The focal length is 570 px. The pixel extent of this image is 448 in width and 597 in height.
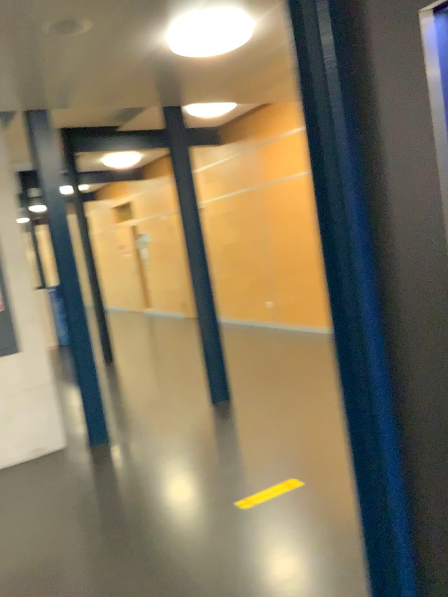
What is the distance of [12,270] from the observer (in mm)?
4288

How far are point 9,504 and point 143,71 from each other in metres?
2.85

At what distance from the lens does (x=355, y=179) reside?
1532 millimetres

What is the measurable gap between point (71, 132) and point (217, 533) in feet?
10.7

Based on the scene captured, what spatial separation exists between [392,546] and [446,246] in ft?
3.05

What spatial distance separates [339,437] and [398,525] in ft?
7.10

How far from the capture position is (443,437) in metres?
1.44

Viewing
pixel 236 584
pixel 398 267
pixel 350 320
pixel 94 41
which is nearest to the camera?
pixel 398 267

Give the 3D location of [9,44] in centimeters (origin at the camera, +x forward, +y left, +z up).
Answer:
(283, 107, 127)

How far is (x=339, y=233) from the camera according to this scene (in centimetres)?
160

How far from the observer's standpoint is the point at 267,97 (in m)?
4.76

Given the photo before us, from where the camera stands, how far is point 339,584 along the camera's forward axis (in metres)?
2.30

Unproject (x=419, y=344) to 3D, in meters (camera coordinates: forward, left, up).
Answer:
(1.46, -0.50, -0.12)

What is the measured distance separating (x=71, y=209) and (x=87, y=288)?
24.2 inches

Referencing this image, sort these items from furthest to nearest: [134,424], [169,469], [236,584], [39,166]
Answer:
[134,424] > [39,166] > [169,469] > [236,584]

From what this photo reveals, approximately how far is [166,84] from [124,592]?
10.2 ft

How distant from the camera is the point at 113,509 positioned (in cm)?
326

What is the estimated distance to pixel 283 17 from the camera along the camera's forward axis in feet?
9.80

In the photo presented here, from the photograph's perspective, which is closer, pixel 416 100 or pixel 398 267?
pixel 416 100

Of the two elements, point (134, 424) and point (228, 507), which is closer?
point (228, 507)

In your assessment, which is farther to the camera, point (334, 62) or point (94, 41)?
point (94, 41)

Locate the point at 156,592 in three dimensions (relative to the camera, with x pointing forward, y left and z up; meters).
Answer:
(2.44, 0.29, -1.25)

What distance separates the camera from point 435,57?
1.24 m
